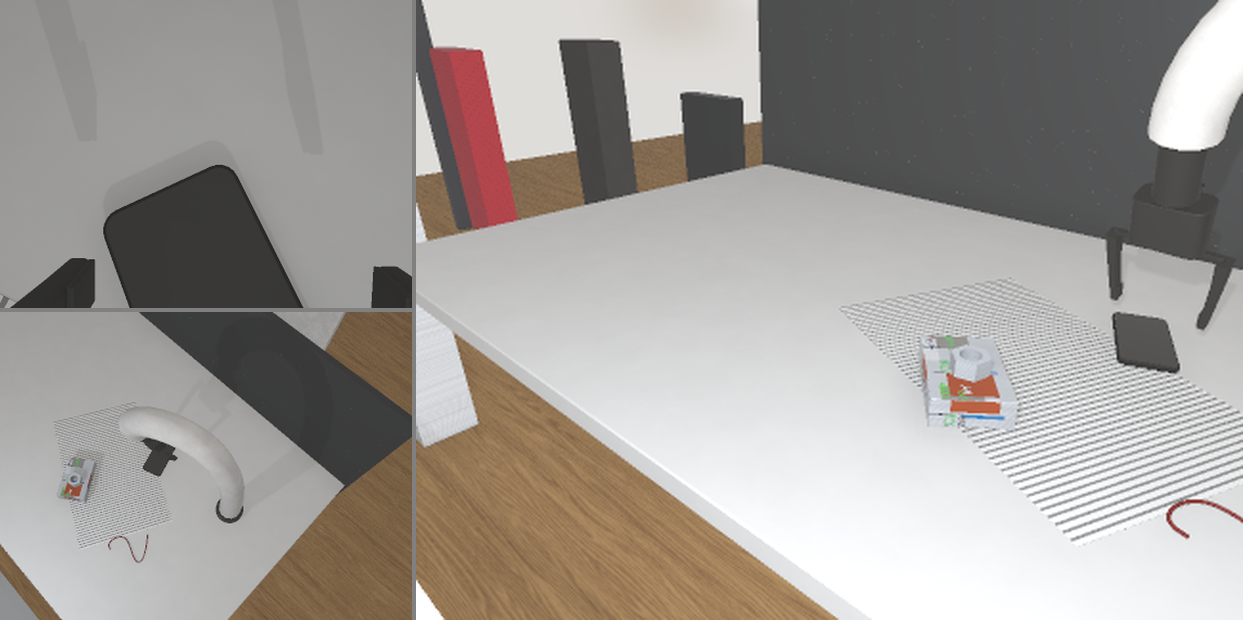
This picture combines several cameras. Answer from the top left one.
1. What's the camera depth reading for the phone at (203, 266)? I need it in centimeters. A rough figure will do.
16
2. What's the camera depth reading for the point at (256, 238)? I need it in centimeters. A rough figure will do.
16
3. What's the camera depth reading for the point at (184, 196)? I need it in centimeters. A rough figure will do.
17
